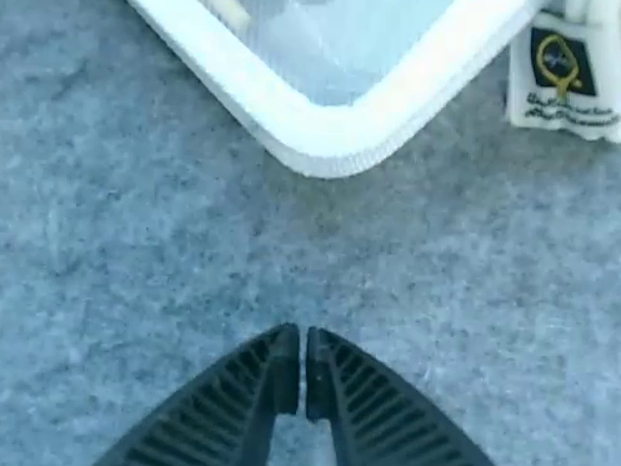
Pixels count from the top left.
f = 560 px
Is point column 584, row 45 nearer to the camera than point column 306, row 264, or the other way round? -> Point column 584, row 45
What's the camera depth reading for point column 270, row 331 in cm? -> Approximately 12.3 cm
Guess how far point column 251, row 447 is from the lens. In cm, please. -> Approximately 9.8 cm
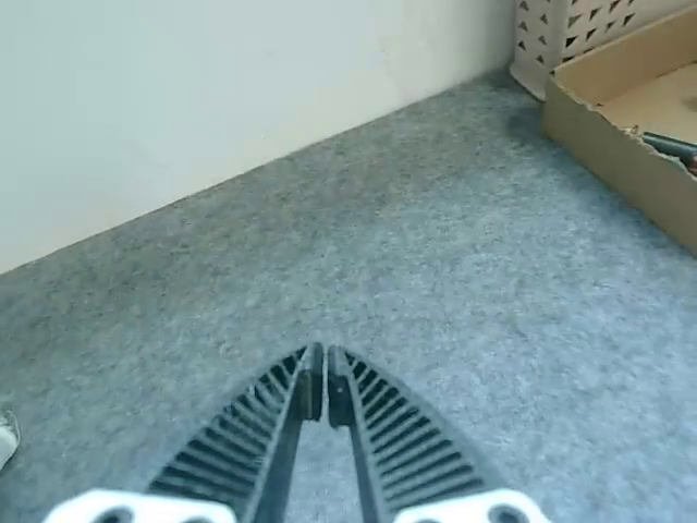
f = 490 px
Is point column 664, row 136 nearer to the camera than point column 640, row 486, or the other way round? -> Point column 640, row 486
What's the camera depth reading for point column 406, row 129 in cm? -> Approximately 40.6 cm
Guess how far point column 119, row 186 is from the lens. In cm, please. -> Approximately 38.4 cm
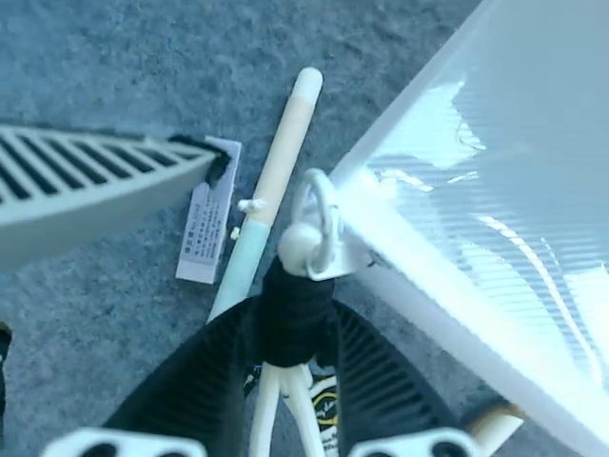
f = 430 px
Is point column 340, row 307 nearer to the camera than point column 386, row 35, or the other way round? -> Point column 340, row 307
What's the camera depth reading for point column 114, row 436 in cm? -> Approximately 7.2 cm
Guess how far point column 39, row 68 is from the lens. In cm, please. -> Approximately 19.2 cm
